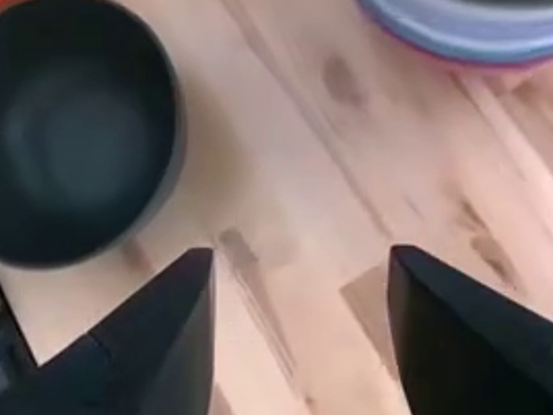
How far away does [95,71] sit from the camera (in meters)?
0.39

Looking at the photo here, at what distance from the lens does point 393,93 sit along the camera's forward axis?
39.0cm

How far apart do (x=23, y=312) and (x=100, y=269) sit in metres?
0.06

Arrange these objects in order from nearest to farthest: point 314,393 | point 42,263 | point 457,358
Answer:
1. point 457,358
2. point 42,263
3. point 314,393

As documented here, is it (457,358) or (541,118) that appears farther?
(541,118)

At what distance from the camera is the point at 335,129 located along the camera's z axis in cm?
39.5

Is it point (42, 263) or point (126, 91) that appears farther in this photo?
point (126, 91)

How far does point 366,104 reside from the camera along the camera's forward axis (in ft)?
1.29

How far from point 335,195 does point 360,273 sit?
1.84 inches

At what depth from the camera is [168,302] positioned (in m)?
0.08

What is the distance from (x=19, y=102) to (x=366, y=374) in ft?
0.85

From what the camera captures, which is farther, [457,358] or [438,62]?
[438,62]

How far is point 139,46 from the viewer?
36.1 cm

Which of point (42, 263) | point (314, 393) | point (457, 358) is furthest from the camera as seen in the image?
point (314, 393)

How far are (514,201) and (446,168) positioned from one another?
40mm

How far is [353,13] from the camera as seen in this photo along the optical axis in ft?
1.31

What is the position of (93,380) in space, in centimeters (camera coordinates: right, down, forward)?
(-1.7, 1.6, 6.3)

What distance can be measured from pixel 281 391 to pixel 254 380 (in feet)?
0.05

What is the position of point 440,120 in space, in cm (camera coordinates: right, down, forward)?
(9.3, -5.0, 38.4)

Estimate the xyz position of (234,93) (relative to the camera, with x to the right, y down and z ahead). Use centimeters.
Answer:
(-2.6, -7.0, 40.9)

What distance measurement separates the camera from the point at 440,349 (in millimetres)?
86

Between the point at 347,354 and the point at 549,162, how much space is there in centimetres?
15.3

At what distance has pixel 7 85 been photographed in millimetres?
388
